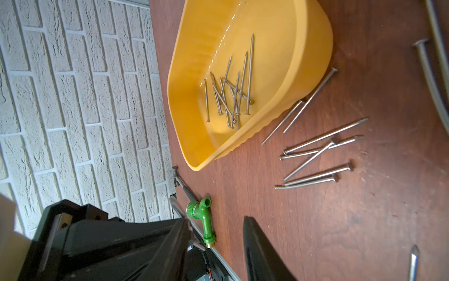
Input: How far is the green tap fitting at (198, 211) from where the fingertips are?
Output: 29 cm away.
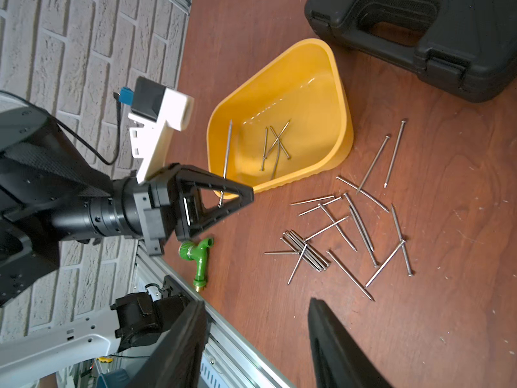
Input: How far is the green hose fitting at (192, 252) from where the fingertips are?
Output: 40 cm away.
